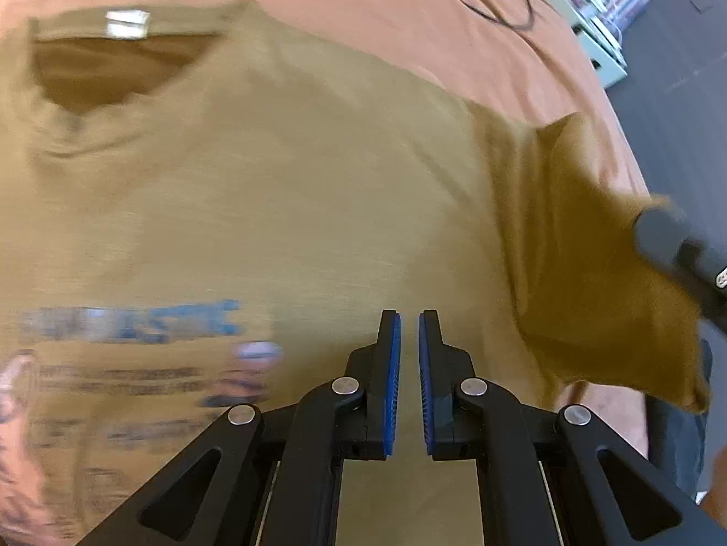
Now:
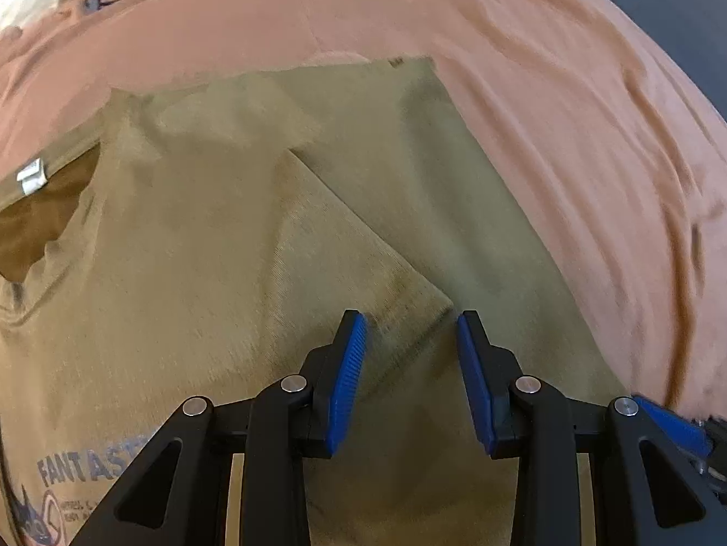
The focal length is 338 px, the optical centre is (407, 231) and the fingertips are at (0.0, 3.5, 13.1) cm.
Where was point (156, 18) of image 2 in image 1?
out of view
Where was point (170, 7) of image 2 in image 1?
out of view
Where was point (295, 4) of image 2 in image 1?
[407, 14]
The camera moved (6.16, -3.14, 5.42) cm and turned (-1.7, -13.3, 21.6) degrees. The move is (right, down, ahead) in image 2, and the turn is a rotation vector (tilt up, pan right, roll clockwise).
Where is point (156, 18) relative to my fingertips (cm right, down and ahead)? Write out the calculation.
Same point in image 1: out of view, so can't triangulate
Estimated depth ≈ 15.6 cm
Right of the camera ≈ -18.3 cm
Down from the camera ≈ -15.5 cm
Offset = (right, down, depth) − fingertips = (-18.3, -15.5, 15.6) − (0.0, 3.5, 13.1) = (-18.3, -19.0, 2.5) cm
Between the fingers? no
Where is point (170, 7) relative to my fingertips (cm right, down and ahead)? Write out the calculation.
Same point in image 1: out of view, so can't triangulate
Estimated depth ≈ 16.1 cm
Right of the camera ≈ -17.5 cm
Down from the camera ≈ -16.5 cm
Offset = (right, down, depth) − fingertips = (-17.5, -16.5, 16.1) − (0.0, 3.5, 13.1) = (-17.5, -20.0, 3.0) cm
Between the fingers? no
